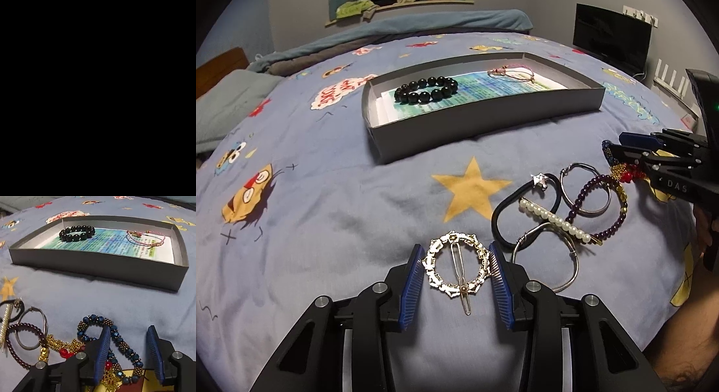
Measured in 3D, the distance from the grey tray at <96, 264> to the spot at <133, 390> is 134 millimeters.
The grey tray at <96, 264> appears at a camera distance of 159 millimeters.
The depth of the spot at <113, 243> is 245 millimeters.
